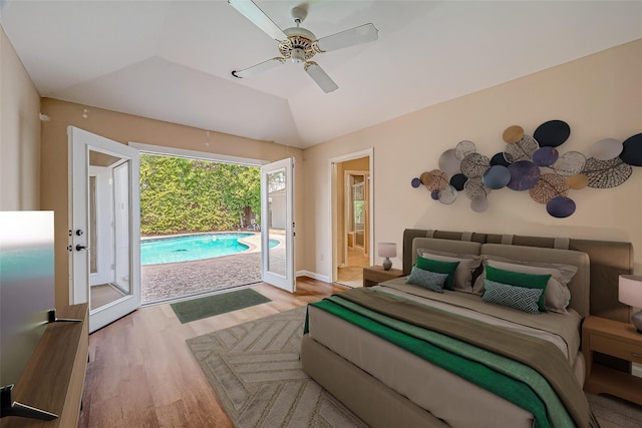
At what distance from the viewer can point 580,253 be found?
2.23 metres

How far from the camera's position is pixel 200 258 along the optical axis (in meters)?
7.84

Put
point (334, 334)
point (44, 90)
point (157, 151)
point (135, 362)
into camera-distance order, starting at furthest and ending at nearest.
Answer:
point (157, 151)
point (44, 90)
point (135, 362)
point (334, 334)

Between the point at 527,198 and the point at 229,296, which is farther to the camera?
the point at 229,296

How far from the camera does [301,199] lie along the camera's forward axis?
5.50 m

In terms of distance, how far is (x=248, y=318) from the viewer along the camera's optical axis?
334 cm

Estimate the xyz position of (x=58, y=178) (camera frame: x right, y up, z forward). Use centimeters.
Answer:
(-309, 41, 304)

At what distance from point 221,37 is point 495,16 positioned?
261cm

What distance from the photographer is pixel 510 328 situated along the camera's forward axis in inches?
69.4

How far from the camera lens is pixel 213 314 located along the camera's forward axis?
3475 millimetres

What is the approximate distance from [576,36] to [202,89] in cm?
402

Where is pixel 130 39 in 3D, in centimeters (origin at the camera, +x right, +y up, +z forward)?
(-188, 173, 255)

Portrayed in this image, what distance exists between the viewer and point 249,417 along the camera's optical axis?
5.75 feet

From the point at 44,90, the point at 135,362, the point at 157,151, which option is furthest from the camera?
the point at 157,151

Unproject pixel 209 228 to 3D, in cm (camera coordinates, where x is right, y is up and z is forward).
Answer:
(-483, -61, 1115)

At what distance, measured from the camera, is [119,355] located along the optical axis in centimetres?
252

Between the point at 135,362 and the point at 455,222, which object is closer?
the point at 135,362

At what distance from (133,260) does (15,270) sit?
2.79 meters

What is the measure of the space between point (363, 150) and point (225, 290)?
3.35 meters

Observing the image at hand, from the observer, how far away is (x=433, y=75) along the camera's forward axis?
301 cm

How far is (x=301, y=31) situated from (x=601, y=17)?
2.43m

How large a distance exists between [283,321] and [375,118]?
318 cm
